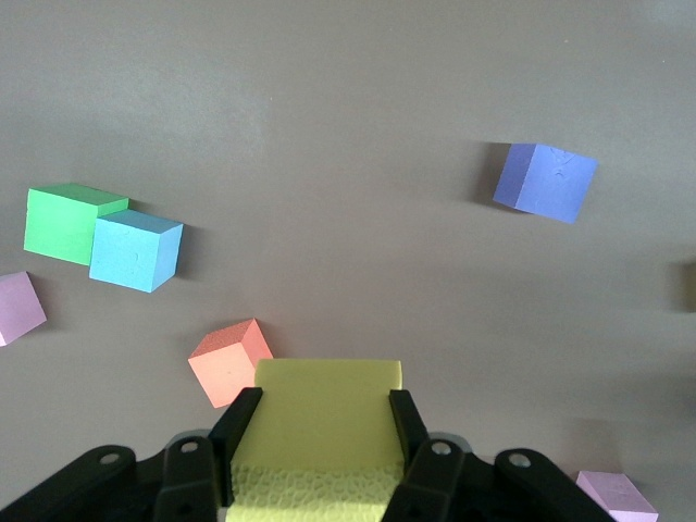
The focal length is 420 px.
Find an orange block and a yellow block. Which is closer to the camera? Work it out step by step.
Orange block: pixel (230, 362), depth ≈ 42.3 cm
Yellow block: pixel (321, 425), depth ≈ 14.5 cm
Comparison: 14.5 < 42.3
Closer: yellow block
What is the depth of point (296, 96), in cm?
41.3
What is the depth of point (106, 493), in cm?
10.1
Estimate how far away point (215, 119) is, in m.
0.417
